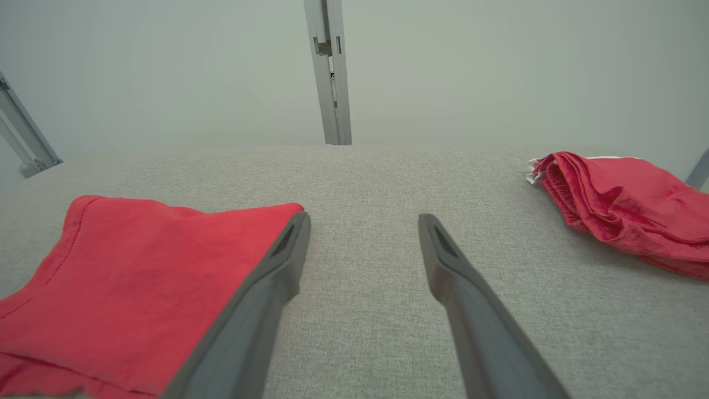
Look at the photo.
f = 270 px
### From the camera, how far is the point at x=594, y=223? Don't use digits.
Twenty-two centimetres.

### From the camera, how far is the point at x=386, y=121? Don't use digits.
Seventy-one centimetres.

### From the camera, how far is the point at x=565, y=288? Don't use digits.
Twenty centimetres.

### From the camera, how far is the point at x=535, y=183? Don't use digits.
Thirty centimetres.

